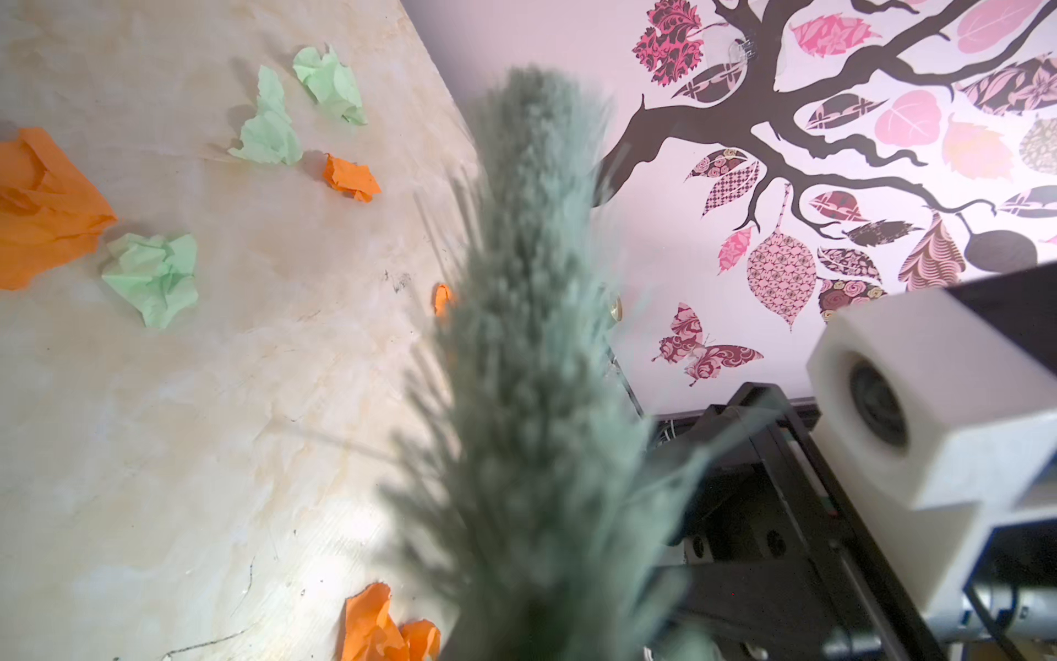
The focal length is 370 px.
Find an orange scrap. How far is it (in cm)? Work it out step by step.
Pixel: (350, 177)
Endpoints: (324, 171), (380, 189)
Size in pixels = sqrt((380 - 324)**2 + (189 - 171)**2) = 59 px
True size ~ 5.2 cm
Depth = focal length * true size / size in pixels = 370 * 5.2 / 59 = 32.6 cm
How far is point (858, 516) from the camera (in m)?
0.115
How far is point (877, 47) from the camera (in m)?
0.411
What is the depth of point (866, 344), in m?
0.076
